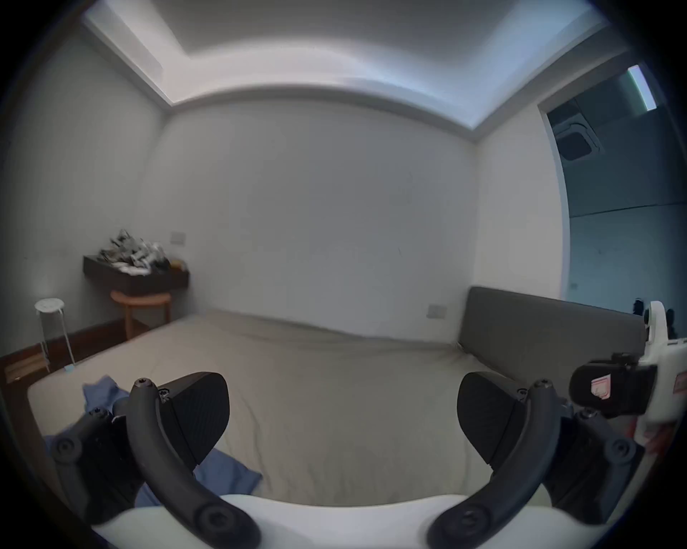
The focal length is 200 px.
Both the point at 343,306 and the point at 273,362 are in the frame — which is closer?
the point at 273,362

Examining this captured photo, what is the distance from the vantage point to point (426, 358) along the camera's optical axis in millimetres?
1255

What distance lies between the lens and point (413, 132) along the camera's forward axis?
1.38 m

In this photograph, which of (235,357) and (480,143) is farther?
(480,143)

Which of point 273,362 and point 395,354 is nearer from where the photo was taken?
point 273,362

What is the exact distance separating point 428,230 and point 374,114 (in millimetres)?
1078

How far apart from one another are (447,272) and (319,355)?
113.3cm

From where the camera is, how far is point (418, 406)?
27.23 inches

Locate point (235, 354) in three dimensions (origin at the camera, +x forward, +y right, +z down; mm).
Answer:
(766, -474, 346)

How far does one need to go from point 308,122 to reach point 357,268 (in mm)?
1249

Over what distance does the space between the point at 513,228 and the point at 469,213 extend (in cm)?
42.6

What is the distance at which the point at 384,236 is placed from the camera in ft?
4.66

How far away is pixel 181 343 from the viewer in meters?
0.66

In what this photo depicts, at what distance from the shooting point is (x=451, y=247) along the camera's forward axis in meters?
1.45

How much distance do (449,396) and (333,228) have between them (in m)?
1.25

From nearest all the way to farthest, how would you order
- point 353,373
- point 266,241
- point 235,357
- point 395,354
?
point 235,357
point 353,373
point 395,354
point 266,241

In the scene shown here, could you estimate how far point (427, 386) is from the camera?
86.4 centimetres

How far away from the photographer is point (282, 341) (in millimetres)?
1053

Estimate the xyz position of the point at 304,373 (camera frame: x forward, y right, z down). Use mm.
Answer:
(795, -169, 421)

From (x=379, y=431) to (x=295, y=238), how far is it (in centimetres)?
124.0

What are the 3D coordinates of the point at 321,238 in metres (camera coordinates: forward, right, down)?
(1.397, -0.154, -0.260)

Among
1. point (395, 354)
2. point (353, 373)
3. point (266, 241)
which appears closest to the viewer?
point (353, 373)

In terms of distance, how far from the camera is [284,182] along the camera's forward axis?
1353 millimetres
